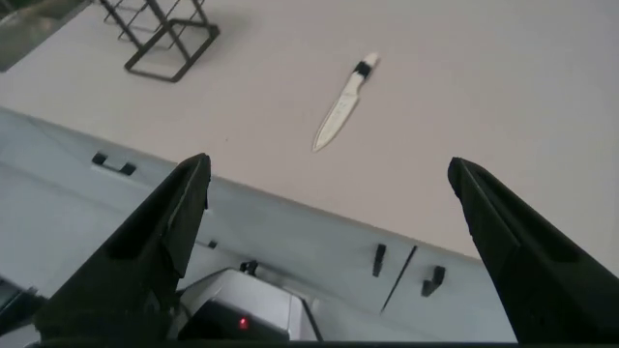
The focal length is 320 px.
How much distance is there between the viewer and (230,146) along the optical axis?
1.418 ft

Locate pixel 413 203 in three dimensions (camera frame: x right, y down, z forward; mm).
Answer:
(122, 32, 365)

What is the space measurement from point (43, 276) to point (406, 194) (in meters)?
1.53

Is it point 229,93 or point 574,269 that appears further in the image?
point 229,93

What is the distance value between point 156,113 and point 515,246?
50.2 centimetres

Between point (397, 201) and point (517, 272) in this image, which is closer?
point (517, 272)

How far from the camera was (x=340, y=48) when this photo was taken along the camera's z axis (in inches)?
19.96

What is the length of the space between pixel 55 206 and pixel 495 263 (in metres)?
1.76

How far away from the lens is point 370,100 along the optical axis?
0.45 meters

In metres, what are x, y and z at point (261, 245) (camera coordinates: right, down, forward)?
(-0.111, 0.166, 0.753)

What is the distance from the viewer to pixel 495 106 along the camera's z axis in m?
0.42

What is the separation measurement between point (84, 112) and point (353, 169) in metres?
0.44

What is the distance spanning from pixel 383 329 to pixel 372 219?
2.251 ft

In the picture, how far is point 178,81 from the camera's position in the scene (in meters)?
0.51

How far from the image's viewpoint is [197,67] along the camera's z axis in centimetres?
52.5

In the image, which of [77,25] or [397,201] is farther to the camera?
[77,25]

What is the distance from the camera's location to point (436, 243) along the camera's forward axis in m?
0.34

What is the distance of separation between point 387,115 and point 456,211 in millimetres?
157

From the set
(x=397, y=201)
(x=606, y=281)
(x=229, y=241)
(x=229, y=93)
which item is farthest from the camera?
(x=229, y=241)

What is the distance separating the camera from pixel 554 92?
42.1 centimetres

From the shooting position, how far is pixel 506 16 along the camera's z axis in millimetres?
506

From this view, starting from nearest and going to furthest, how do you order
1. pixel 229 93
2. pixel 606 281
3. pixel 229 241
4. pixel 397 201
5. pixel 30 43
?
pixel 606 281, pixel 397 201, pixel 229 93, pixel 30 43, pixel 229 241

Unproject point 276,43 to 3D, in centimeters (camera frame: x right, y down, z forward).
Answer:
(-5.4, -22.5, 53.2)
